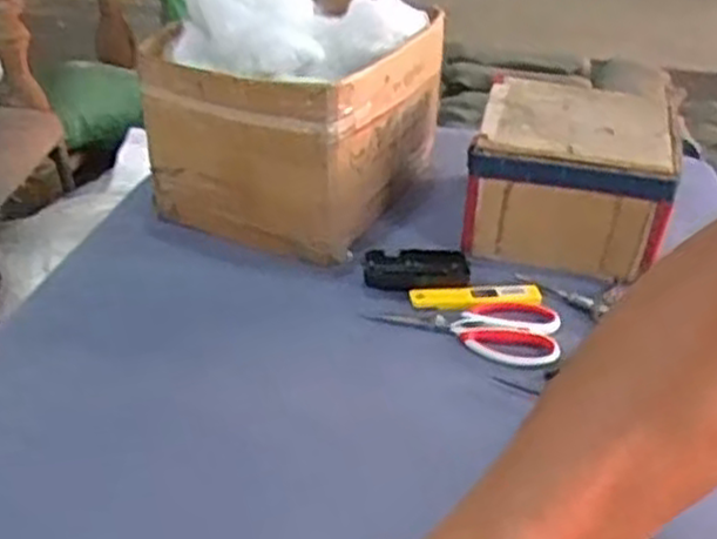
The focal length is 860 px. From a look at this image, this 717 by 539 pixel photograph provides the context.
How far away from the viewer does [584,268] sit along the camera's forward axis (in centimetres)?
93.2

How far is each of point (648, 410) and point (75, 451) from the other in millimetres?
547

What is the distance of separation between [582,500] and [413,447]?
46.3cm

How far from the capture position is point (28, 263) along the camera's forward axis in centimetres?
185.4

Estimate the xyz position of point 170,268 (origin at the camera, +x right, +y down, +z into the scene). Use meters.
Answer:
(-0.203, 0.000, 0.937)

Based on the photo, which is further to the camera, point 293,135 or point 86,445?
point 293,135

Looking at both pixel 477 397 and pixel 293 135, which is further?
pixel 293 135

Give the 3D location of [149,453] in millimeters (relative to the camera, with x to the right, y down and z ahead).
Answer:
(-177, 156, 713)

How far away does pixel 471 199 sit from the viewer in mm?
955

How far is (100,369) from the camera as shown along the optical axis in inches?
31.17

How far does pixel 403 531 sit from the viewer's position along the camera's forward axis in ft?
2.06

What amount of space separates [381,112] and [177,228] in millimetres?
280

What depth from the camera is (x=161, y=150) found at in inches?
38.77

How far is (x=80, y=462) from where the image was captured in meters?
0.70

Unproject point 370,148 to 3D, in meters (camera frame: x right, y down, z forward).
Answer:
(0.012, -0.125, 0.939)

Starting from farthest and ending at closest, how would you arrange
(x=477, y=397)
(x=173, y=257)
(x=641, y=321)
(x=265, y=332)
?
1. (x=173, y=257)
2. (x=265, y=332)
3. (x=477, y=397)
4. (x=641, y=321)

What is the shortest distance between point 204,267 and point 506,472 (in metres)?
0.71

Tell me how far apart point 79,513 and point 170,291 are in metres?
0.29

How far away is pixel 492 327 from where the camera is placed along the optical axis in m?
0.85

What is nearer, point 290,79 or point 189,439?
point 189,439

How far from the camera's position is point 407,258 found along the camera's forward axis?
36.64 inches

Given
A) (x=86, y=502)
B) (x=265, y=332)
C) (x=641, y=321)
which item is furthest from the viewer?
(x=265, y=332)

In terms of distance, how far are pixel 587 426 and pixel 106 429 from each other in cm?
54.1
